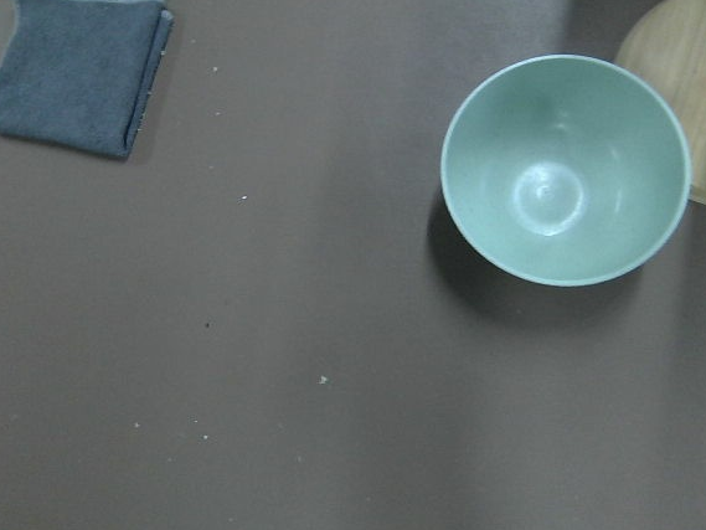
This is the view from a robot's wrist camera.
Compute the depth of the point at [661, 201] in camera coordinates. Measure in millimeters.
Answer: Around 319 millimeters.
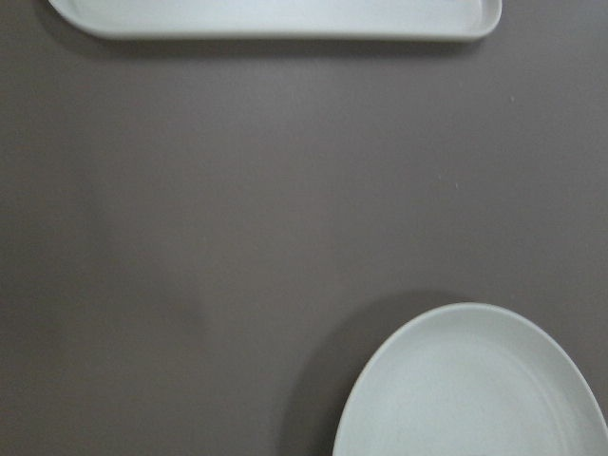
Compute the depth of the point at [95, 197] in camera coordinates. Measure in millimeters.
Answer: Around 230 millimeters.
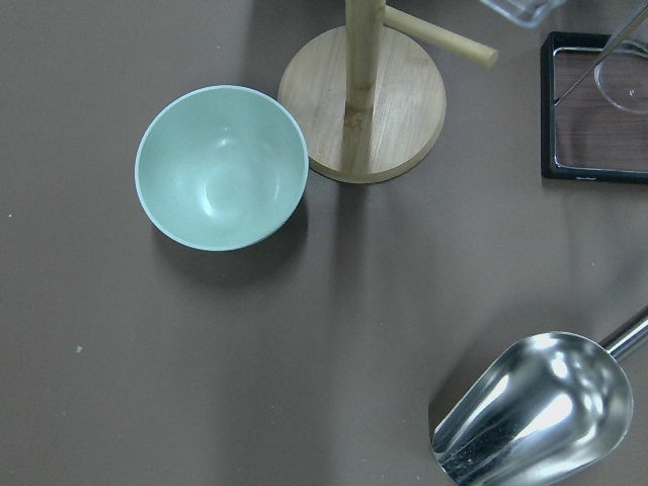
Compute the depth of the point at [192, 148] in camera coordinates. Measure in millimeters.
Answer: Around 399 millimeters.
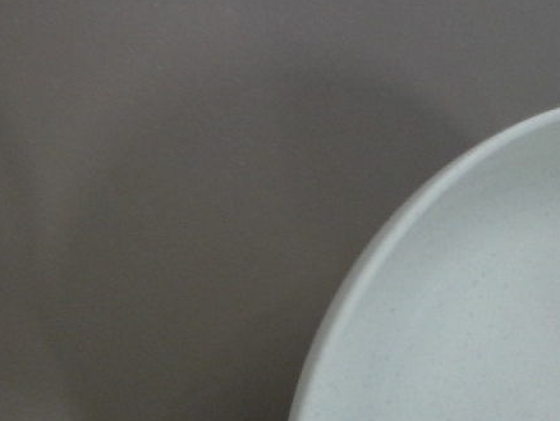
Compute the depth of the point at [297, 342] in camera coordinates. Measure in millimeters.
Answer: Around 231 millimeters.
